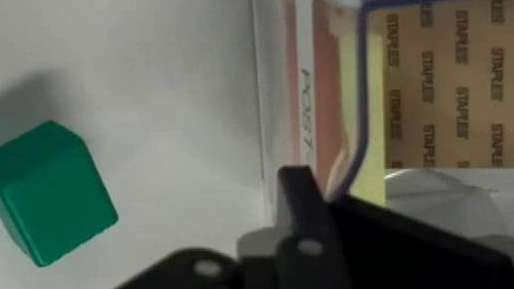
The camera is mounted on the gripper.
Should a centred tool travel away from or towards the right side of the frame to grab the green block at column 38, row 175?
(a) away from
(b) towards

a

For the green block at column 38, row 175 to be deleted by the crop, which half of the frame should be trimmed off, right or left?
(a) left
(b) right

a

